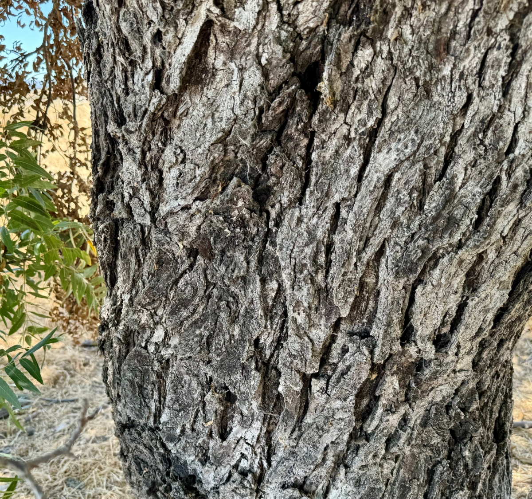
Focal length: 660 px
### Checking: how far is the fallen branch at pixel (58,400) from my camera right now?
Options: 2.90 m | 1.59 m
2.90 m

